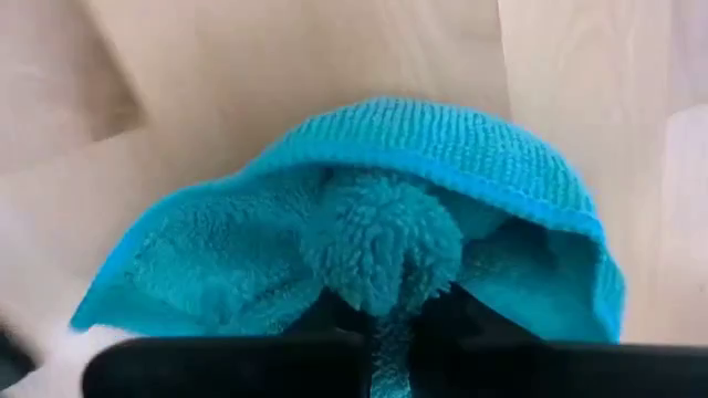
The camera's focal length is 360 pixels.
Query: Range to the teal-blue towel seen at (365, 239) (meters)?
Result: about 0.07 meters
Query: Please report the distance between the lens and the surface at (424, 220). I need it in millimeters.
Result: about 70 millimeters
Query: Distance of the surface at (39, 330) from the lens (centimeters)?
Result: about 11 centimeters
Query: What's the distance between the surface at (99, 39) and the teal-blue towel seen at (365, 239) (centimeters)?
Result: about 8 centimeters
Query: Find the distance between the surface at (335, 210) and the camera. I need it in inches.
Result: about 3 inches
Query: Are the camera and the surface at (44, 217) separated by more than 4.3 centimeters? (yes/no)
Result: yes
